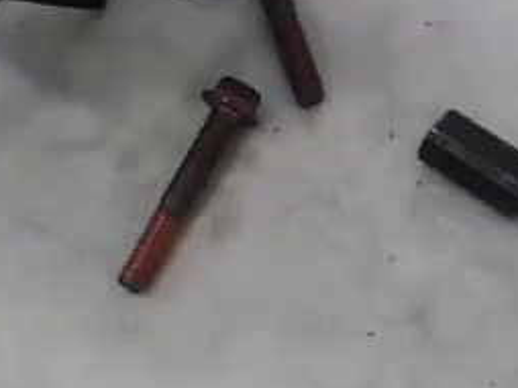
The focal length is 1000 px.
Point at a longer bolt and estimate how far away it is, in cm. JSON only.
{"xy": [180, 182], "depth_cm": 31.0}
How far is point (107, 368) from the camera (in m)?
0.310
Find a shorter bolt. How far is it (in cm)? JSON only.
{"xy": [278, 1], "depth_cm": 31.9}
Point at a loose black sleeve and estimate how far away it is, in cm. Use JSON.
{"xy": [484, 164], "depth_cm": 28.5}
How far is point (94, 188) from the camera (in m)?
0.327
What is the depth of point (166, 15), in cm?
33.7
